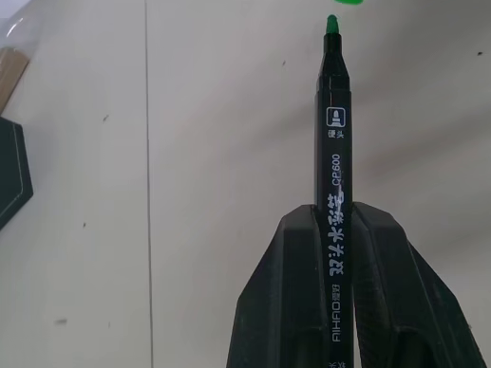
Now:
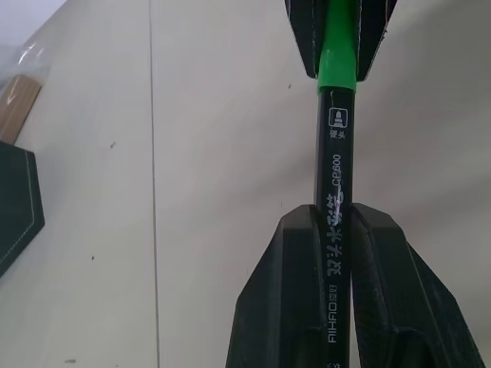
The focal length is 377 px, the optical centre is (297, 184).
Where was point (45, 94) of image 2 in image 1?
[33, 68]
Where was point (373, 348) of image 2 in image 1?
on the gripper
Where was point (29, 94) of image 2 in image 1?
[17, 67]
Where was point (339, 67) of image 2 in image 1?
moved
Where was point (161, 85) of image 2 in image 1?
[156, 59]
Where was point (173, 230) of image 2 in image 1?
[165, 195]
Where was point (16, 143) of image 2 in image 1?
[3, 115]
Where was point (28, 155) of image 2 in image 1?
[15, 126]
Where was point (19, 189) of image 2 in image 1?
[7, 159]
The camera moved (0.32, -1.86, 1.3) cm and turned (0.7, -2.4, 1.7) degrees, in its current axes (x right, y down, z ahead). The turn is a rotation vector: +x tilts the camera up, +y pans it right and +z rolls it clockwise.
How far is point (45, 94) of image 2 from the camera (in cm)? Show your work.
In image 1: (33, 68)
Lens distortion: too large to triangulate
Estimated depth ≈ 53.0 cm
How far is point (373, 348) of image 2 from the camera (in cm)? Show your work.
In image 1: it moves with the camera, so can't triangulate
Estimated depth ≈ 6.8 cm
